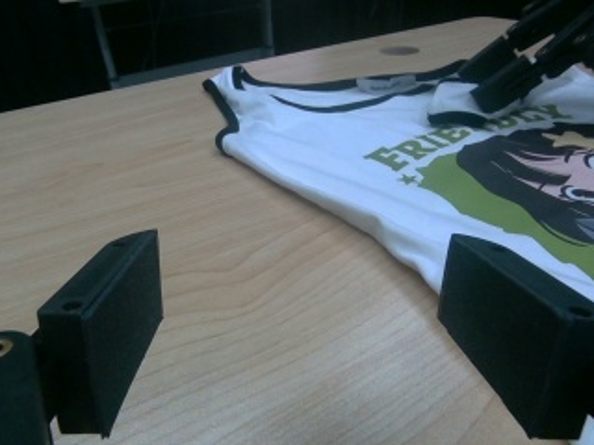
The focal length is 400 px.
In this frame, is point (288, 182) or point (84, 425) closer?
point (84, 425)

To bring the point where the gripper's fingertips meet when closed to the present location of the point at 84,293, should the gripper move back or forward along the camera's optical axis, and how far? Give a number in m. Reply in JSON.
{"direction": "back", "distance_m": 0.046}

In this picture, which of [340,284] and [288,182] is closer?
[340,284]

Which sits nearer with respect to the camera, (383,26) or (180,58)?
(383,26)

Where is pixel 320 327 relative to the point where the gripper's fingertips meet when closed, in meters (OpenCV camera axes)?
(0.009, 0.036, 0.051)

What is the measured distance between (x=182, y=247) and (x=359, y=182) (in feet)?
0.37

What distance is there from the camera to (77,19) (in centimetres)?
148.9

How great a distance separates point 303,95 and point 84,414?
35.5cm

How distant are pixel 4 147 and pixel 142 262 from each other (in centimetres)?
33.2

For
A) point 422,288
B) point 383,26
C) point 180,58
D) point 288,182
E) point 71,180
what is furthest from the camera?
point 180,58

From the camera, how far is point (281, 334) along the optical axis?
0.526 feet

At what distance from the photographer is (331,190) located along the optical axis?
9.36 inches

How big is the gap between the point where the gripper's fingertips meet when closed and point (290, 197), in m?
0.13

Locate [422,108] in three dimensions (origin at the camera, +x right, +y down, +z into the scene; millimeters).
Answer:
(103, -95, 344)

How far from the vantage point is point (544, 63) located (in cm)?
27.9

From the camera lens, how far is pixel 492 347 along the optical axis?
0.08 metres

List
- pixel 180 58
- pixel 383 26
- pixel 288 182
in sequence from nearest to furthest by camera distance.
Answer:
pixel 288 182, pixel 383 26, pixel 180 58

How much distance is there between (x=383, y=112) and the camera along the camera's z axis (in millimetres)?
342

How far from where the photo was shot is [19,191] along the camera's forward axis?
0.26m

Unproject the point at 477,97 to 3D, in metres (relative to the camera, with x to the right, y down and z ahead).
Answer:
(0.130, -0.091, 0.303)

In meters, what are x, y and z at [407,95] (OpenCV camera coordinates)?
(0.097, -0.114, 0.368)

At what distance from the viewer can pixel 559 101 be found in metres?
0.35

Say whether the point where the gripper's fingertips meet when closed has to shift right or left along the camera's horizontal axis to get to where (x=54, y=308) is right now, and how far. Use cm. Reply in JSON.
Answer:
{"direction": "left", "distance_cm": 4.0}

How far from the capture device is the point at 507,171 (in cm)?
25.7

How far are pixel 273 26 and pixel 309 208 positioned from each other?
1.85m

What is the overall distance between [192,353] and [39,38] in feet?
5.75

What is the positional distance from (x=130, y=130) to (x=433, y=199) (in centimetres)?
25.6
